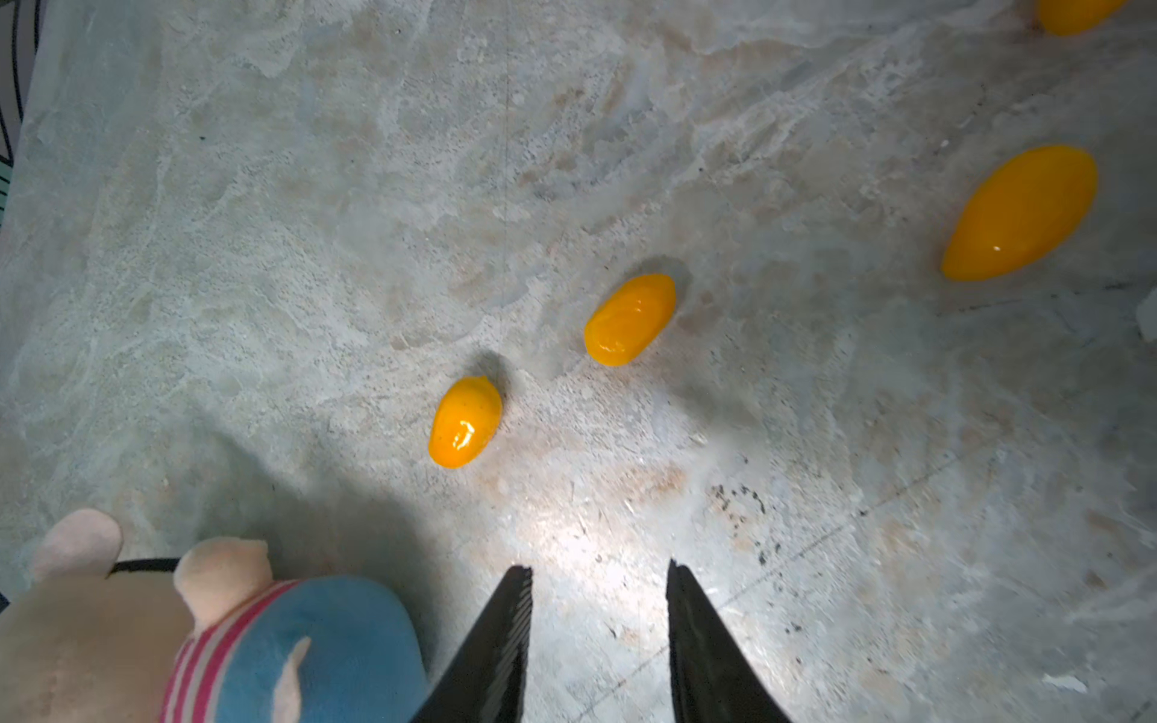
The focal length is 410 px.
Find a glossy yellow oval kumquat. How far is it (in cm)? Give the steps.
Pixel: (467, 415)
Endpoints: (439, 464), (489, 381)
Apparent size = √((489 - 439)² + (464 - 381)²) = 97 px
Actual size ≈ 3.8 cm
Depth = focal length · actual size / apparent size = 410 · 3.8 / 97 = 16.1 cm
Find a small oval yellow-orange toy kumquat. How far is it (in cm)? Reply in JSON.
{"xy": [1030, 204], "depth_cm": 11.4}
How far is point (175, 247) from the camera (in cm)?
22.5
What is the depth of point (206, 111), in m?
0.217
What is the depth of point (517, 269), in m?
0.174
